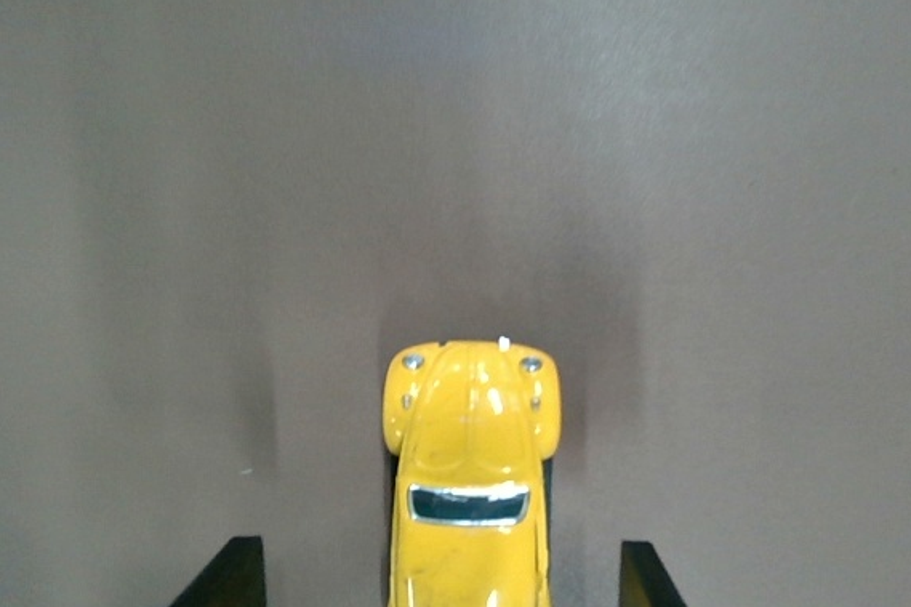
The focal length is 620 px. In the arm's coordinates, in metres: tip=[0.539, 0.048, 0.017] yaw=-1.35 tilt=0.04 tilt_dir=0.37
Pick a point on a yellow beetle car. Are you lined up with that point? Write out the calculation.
Yellow beetle car: pixel (469, 406)
Spot straight below the gripper: (448, 554)
Error right in the picture ≈ 0.006 m
Error up in the picture ≈ 0.042 m
Picture right, in the arm's axes = (cos(yaw), sin(yaw)) = (cos(-1.35), sin(-1.35)) = (0.219, -0.976)
Picture up, in the arm's axes = (-sin(yaw), cos(yaw)) = (0.976, 0.219)
Move = error right · picture right + error up · picture up = 0.006 · (0.219, -0.976) + 0.042 · (0.976, 0.219) = (0.042, 0.003) m
Target = tip + move = (0.539, 0.048) + (0.042, 0.003) = (0.581, 0.051) m
Distance to move = √(0.042² + 0.003²) = 0.042 m
Lined up (within 0.02 m)? 0.042 ≥ 0.02, so no
